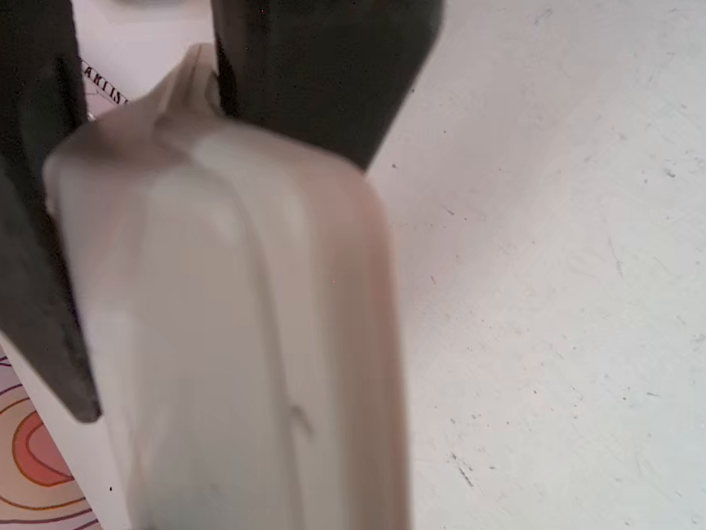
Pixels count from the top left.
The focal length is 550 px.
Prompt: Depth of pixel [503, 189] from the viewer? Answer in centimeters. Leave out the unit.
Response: 25.6

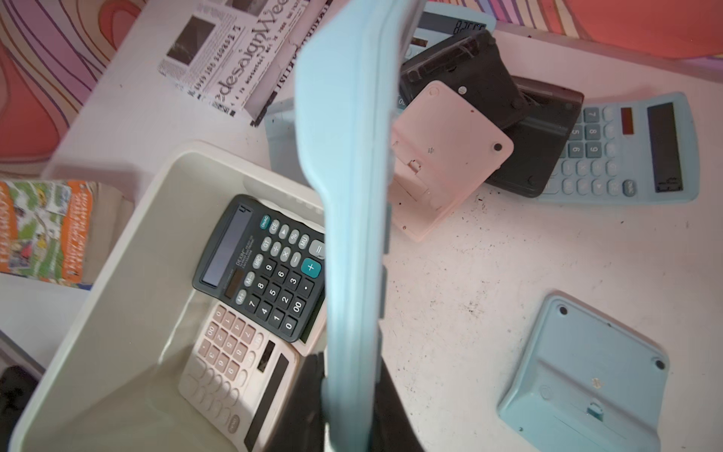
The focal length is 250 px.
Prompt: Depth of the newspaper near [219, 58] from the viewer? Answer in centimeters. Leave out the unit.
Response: 38.6

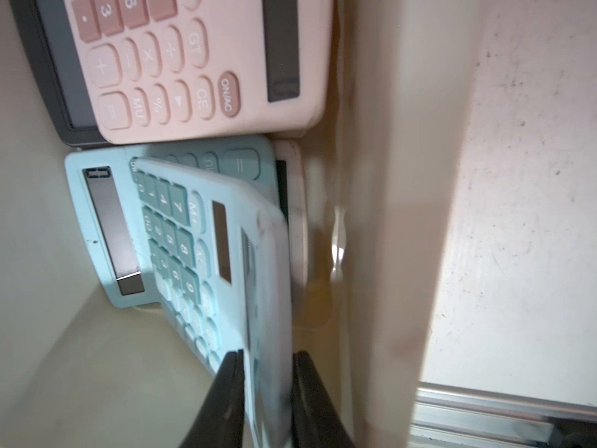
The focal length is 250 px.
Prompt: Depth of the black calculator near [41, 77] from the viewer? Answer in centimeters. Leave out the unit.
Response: 13.7

